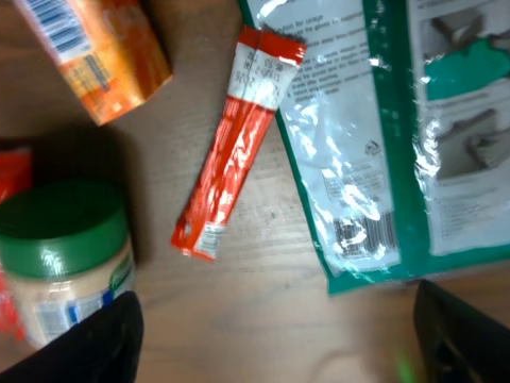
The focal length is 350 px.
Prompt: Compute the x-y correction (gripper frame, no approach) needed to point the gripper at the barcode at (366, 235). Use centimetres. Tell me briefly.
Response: Shift 6.0 cm right and 4.6 cm down.

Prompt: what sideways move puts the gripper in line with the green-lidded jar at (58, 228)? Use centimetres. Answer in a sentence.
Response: The TCP must translate sideways to align with the green-lidded jar at (58, 228), by 10.6 cm left.

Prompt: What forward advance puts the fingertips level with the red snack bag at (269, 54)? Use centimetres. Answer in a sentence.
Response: The along-axis distance from the fingertips to the red snack bag at (269, 54) works out to 10.6 cm.

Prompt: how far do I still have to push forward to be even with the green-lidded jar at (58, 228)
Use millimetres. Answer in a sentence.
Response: Looking down the gripper's axis, the fingertips are behind the green-lidded jar at (58, 228) by 76 mm.

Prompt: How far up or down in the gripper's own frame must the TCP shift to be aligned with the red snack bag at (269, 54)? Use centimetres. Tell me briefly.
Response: Shift 6.1 cm up.

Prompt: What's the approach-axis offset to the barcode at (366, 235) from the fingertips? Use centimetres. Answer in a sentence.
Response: Ignoring sideways offset, the barcode at (366, 235) is ahead of the fingertips along the approach axis by 11.6 cm.

